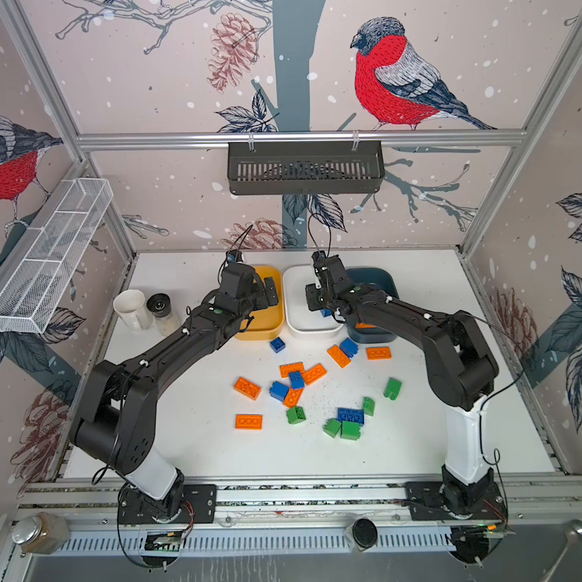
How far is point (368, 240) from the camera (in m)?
1.25
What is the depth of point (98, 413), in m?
0.46
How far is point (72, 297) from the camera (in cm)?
95.9
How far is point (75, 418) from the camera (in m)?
0.47
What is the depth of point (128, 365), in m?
0.49
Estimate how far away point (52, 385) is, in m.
0.87
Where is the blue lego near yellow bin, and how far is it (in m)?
(277, 344), 0.979 m
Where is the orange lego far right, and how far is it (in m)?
(372, 353), 0.972 m
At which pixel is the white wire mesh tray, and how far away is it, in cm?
(52, 246), 81.1 cm
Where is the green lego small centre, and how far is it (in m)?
(368, 404), 0.860 m
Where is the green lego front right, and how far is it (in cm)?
(351, 429), 83.6 cm
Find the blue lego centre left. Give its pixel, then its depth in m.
(278, 390), 0.886 m
